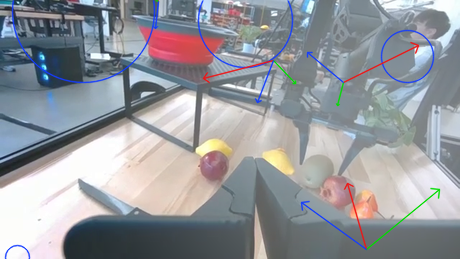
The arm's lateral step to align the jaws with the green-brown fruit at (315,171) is 13.0 centimetres right.
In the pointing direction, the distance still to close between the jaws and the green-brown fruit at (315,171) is 24.6 centimetres.
